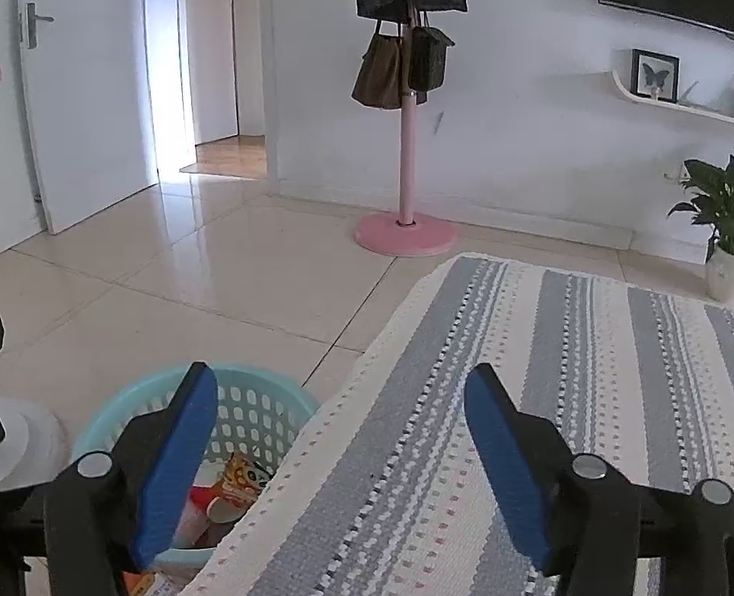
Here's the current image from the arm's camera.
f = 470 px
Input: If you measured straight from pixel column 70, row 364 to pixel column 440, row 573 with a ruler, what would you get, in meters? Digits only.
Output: 1.098
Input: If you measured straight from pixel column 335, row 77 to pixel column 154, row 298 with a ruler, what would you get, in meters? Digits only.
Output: 1.092
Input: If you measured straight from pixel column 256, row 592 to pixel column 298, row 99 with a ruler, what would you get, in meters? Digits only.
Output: 1.869
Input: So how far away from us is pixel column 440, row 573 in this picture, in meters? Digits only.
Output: 0.261
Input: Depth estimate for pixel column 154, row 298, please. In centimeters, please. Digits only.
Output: 131.2
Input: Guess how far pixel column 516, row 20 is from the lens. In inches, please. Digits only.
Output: 54.2
